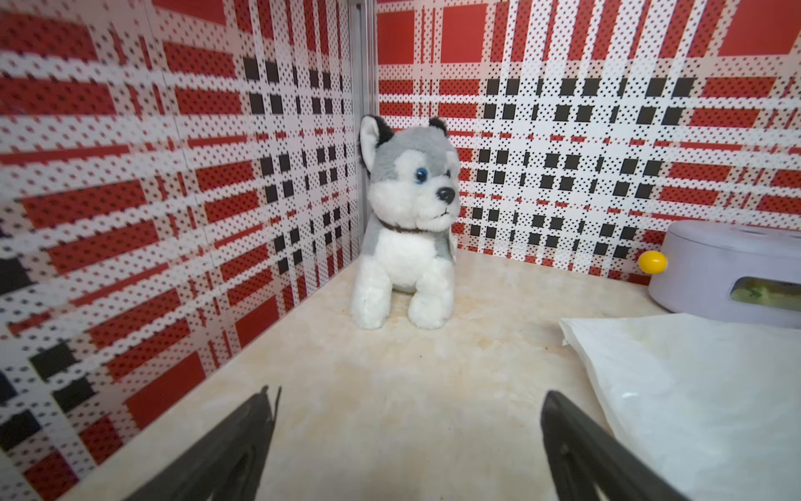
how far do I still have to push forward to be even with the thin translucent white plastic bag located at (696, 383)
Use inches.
around 4.1 in
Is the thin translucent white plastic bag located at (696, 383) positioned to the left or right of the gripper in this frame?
right
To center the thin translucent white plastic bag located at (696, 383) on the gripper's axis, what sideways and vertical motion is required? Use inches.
right by 9.9 in / down by 4.7 in
